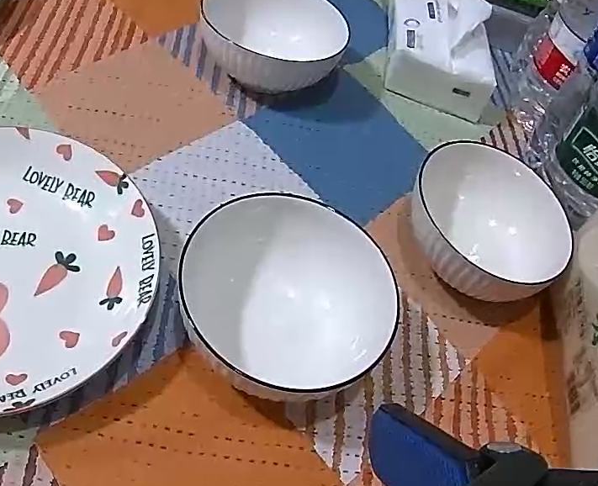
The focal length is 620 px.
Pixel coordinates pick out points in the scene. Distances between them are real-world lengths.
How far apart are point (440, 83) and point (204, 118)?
0.208 meters

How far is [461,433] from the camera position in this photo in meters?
0.365

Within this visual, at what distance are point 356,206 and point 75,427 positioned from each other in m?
0.248

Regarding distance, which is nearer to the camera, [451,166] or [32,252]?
[32,252]

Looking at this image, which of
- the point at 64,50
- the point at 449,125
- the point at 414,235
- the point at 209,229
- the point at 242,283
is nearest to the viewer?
the point at 209,229

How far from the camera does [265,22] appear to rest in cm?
51.5

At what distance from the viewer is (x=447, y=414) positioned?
0.370 meters

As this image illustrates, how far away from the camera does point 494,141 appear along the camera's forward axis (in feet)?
1.787

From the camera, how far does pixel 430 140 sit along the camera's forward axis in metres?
0.519

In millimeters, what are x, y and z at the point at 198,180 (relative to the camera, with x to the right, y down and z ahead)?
(-69, -43, 428)

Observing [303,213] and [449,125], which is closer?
[303,213]

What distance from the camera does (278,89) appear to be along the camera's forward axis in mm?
470

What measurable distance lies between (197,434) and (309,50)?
0.329m

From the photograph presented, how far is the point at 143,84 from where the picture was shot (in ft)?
1.555

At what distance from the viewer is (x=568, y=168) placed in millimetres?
439

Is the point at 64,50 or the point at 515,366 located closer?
the point at 515,366

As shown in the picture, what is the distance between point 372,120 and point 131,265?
25.2cm

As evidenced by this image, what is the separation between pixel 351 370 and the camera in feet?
1.101

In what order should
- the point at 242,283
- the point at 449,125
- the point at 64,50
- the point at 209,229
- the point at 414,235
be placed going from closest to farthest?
the point at 209,229
the point at 242,283
the point at 414,235
the point at 64,50
the point at 449,125

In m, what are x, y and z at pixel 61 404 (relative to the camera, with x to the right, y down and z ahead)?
(-0.124, 0.087, 0.310)

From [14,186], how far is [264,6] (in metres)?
0.264

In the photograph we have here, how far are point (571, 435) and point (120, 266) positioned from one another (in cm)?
29.9

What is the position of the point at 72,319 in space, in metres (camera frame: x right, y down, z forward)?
(-0.127, 0.043, 0.336)
